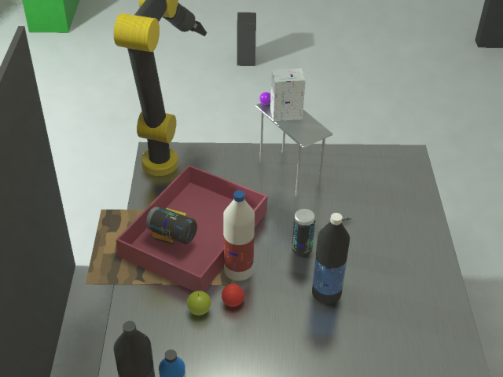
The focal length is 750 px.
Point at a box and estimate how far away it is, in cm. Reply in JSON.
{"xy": [287, 94], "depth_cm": 235.2}
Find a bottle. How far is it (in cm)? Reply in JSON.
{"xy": [239, 238], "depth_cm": 209.5}
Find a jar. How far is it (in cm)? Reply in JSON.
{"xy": [303, 232], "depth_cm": 222.3}
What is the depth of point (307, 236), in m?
2.24
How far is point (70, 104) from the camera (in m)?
4.02
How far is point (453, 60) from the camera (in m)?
4.40
